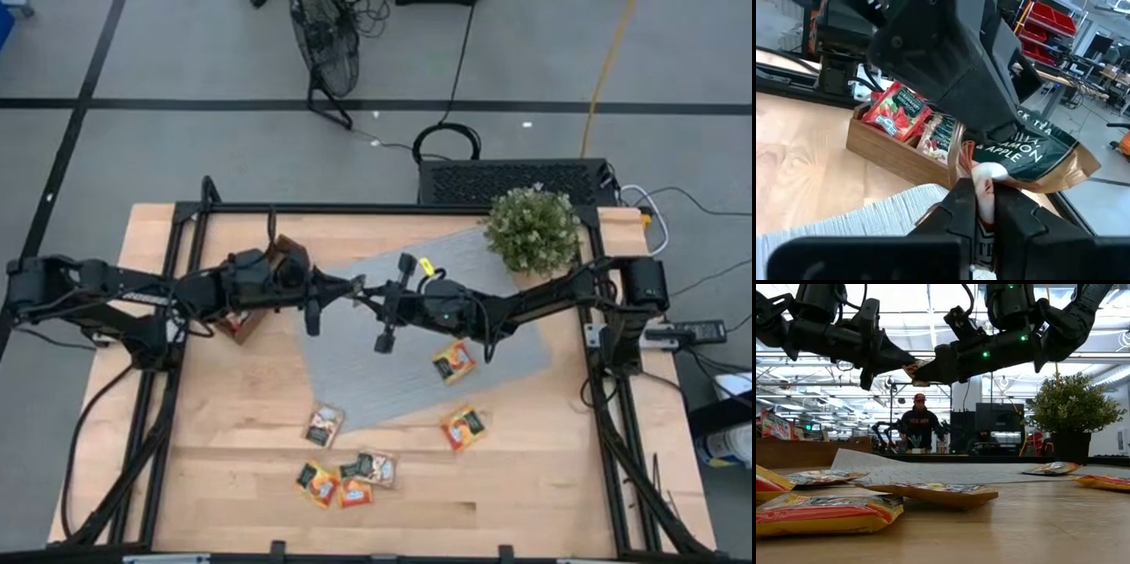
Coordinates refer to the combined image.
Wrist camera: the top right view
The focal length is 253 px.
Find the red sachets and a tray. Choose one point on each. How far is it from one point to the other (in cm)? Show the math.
Red sachets: at (897, 110), depth ≈ 36.1 cm
Tray: at (886, 152), depth ≈ 34.4 cm
Gap in the image plane ≈ 6.0 cm
Depth gap = 36.1 − 34.4 = 1.7 cm
Total distance = √(gap in the image plane² + depth gap²) = √(6.0² + 1.7²) = 6.2 cm
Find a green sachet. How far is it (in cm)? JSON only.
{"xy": [1039, 159], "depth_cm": 9.8}
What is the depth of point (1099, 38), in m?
4.45
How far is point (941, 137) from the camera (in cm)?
36.0
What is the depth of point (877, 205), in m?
0.29
